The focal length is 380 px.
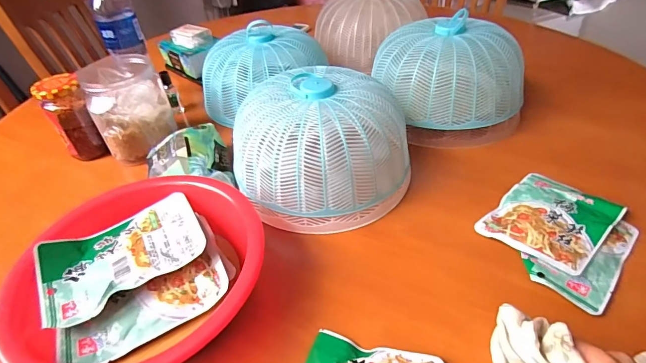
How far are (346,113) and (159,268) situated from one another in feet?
0.838

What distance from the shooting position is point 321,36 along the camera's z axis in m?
0.762

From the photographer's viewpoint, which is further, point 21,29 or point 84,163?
point 21,29

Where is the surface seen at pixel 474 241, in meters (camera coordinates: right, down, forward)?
(0.169, 0.067, 0.427)

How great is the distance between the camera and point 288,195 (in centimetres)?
44.4

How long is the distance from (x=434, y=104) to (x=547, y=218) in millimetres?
209

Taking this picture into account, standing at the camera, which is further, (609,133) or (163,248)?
(609,133)

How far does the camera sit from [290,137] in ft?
1.427

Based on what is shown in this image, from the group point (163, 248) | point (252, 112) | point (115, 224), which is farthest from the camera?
point (252, 112)

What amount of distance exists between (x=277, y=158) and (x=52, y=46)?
1085mm

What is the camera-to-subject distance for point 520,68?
539 mm

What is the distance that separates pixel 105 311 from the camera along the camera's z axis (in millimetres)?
349

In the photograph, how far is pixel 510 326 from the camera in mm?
309

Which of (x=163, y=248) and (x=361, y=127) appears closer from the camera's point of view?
(x=163, y=248)

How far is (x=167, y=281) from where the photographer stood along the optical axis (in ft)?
1.188

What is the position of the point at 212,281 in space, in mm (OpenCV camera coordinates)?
(-105, 95, 362)

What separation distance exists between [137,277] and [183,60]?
56.0 cm

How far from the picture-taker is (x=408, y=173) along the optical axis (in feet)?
1.678

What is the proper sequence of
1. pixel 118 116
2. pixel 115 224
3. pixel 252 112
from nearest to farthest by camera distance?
pixel 115 224 < pixel 252 112 < pixel 118 116

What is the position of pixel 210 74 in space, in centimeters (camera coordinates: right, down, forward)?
(-19.2, -18.3, 65.1)

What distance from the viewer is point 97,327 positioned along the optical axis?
34.4 centimetres

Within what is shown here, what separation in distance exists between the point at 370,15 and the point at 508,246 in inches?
19.42

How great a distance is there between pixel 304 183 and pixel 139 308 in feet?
0.666
